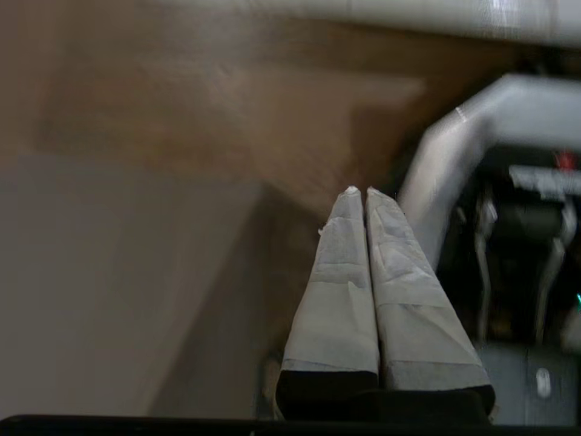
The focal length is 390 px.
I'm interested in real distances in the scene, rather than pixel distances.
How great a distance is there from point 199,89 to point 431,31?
0.491 metres

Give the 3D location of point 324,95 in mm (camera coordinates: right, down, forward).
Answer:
(74, -258, 833)

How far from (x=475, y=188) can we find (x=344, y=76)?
0.349 m

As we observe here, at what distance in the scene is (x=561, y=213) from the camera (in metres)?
0.670

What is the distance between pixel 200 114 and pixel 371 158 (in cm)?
39.1

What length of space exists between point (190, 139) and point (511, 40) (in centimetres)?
70.1

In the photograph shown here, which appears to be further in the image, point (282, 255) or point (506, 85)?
point (282, 255)

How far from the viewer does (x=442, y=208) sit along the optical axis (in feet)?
2.174

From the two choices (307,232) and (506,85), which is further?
(307,232)

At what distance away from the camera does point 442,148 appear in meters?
0.606

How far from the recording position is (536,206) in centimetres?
67.2

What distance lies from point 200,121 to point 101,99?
0.220 metres

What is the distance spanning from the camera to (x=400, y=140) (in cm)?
84.9

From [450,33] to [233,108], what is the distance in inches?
18.41

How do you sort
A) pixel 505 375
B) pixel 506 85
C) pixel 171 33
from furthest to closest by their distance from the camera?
pixel 171 33 → pixel 506 85 → pixel 505 375

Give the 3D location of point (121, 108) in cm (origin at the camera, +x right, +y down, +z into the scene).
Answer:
(-36.9, -24.3, 91.3)

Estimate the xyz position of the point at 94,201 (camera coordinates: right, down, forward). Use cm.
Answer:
(-38.7, -3.3, 82.4)

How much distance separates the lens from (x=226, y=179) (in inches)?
37.04

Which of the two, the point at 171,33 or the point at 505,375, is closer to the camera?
the point at 505,375

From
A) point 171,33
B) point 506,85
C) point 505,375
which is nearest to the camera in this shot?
point 505,375

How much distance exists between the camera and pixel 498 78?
1.819 ft

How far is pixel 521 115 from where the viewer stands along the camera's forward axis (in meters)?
0.562

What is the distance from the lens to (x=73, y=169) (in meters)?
0.953
